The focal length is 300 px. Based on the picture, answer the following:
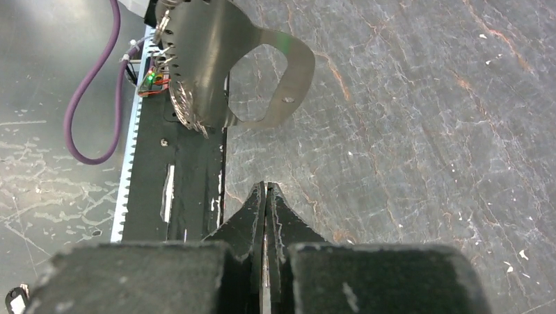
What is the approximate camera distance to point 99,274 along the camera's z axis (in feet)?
0.104

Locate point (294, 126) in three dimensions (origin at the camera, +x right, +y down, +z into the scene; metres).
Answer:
(0.021, -0.040, 0.401)

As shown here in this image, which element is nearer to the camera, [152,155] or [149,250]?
[149,250]

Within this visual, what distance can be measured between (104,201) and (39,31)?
0.301 metres

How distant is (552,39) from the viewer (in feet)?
1.500

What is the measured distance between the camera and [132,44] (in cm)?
43.3

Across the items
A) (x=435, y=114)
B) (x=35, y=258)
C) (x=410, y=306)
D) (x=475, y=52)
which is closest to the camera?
(x=410, y=306)

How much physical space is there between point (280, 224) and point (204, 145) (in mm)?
312

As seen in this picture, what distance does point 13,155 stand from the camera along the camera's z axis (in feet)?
1.238

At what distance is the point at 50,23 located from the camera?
449mm

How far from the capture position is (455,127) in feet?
1.332

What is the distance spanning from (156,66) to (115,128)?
0.108 m

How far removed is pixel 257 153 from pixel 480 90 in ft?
1.068

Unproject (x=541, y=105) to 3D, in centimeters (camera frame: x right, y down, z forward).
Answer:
(36.2, -7.0, 41.9)

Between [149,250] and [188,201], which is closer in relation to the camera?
[149,250]

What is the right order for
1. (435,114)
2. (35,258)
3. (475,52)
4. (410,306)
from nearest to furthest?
(410,306)
(35,258)
(435,114)
(475,52)

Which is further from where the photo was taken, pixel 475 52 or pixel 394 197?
pixel 475 52

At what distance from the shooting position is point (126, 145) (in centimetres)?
38.5

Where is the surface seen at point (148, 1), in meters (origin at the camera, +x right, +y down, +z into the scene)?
(-0.129, -0.155, 0.292)

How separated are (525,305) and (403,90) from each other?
0.287m

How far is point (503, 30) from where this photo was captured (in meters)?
0.461

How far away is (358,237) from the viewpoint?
356 millimetres

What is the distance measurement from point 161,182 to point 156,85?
0.138m
